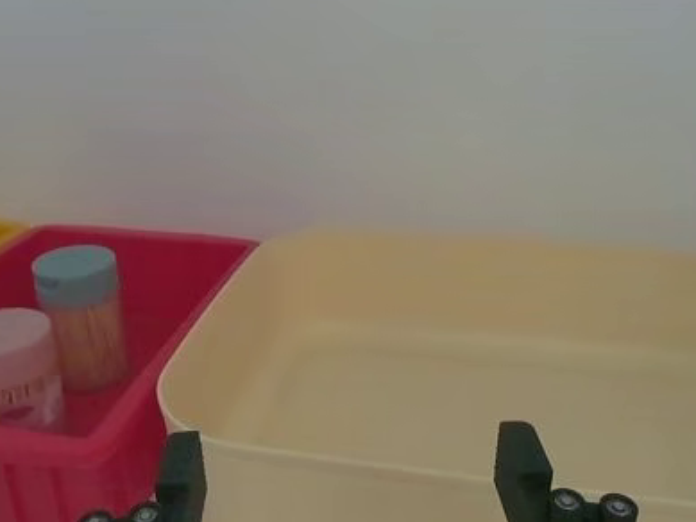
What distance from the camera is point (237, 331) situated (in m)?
0.415

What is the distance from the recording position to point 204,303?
39.0 cm

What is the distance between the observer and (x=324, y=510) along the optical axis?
0.279 meters

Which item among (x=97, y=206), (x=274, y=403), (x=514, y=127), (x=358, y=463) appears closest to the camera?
(x=358, y=463)

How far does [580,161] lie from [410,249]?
0.135 meters

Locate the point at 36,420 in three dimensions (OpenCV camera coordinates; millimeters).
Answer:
(-154, 79, 338)

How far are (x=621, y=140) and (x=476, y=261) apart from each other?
0.130 metres

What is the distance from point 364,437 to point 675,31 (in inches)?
12.59

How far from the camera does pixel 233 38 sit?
0.503m

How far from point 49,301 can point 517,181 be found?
12.75 inches

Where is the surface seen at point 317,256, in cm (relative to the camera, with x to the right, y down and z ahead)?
(-2.1, -0.3, 48.7)

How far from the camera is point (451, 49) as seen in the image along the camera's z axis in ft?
1.580

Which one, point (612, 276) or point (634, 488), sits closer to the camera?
point (634, 488)

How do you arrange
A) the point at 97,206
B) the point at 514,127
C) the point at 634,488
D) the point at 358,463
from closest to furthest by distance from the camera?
the point at 358,463
the point at 634,488
the point at 514,127
the point at 97,206

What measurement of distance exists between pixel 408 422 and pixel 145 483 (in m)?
0.163

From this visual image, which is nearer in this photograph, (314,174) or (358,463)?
(358,463)

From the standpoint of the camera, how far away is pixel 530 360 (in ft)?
1.562

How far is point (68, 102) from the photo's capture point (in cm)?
54.1

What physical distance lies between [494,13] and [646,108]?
11.9 cm

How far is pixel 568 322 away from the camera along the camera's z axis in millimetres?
482

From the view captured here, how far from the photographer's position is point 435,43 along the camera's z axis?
482mm

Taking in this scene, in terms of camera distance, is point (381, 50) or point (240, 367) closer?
point (240, 367)

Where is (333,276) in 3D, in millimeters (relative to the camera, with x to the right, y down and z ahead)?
(-10, 11, 492)
